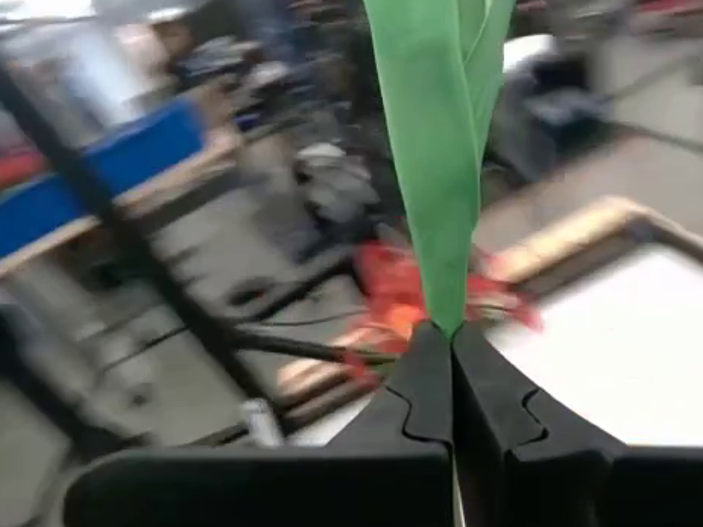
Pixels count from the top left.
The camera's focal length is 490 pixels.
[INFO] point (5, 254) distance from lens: 218 cm
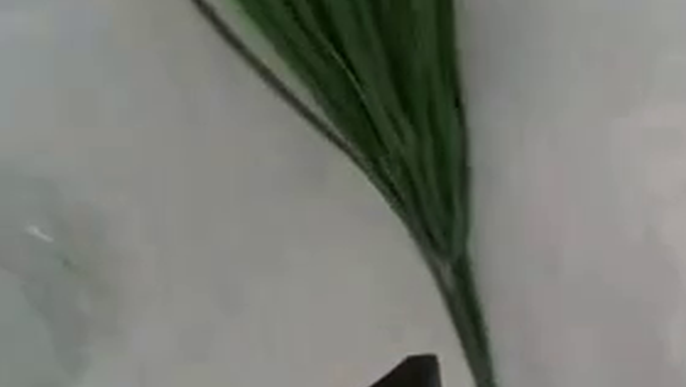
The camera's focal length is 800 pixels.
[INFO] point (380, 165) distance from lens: 19 cm
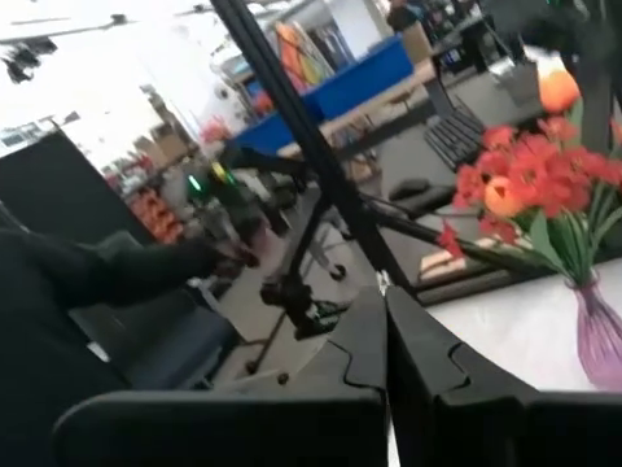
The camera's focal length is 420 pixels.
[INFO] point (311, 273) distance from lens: 326 cm
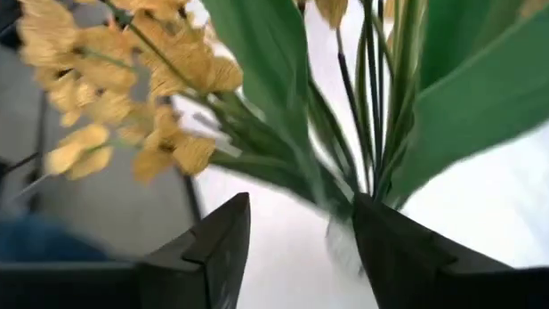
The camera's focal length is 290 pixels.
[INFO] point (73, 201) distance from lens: 177 cm
